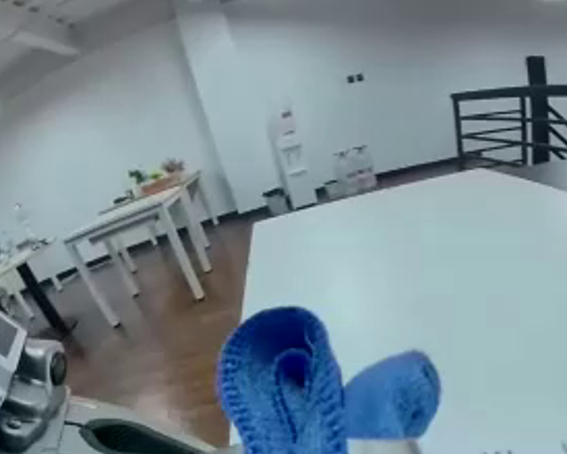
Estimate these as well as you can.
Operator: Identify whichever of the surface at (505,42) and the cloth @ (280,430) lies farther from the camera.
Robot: the surface at (505,42)
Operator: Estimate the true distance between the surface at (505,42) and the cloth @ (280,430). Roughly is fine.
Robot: 5.2 m
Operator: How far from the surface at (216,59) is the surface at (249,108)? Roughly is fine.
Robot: 0.7 m
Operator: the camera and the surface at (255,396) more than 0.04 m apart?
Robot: yes
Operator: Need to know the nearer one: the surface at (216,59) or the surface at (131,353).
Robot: the surface at (131,353)
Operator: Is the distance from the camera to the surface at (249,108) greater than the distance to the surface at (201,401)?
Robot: yes
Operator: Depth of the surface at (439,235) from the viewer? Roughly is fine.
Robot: 0.4 m
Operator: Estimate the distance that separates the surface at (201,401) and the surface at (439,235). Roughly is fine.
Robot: 1.4 m
